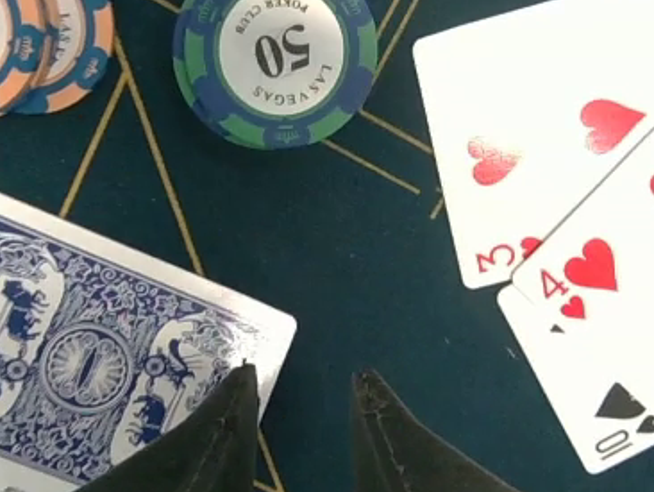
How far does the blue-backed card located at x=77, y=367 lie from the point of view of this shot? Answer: The range from the camera to the blue-backed card located at x=77, y=367 is 0.170 m.
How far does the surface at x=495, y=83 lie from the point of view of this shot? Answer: The range from the camera to the surface at x=495, y=83 is 0.171 m.
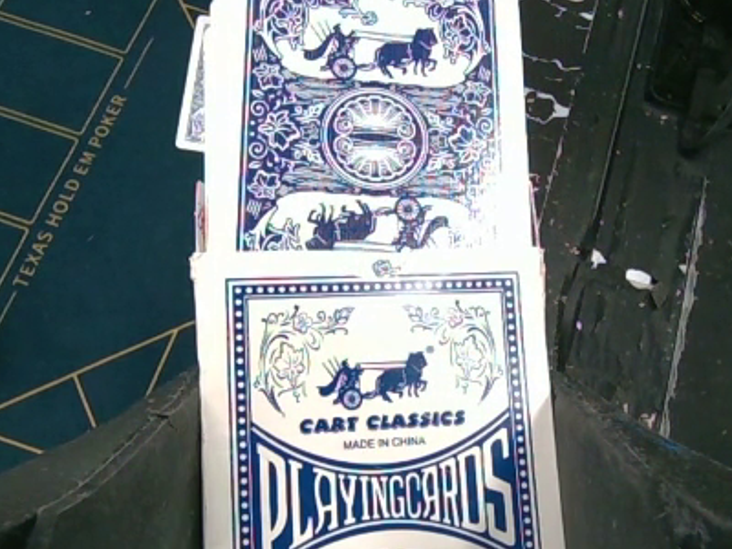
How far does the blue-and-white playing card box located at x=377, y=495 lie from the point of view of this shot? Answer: The range from the camera to the blue-and-white playing card box located at x=377, y=495 is 0.123 m.
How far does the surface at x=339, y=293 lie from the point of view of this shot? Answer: The range from the camera to the surface at x=339, y=293 is 0.129 m.
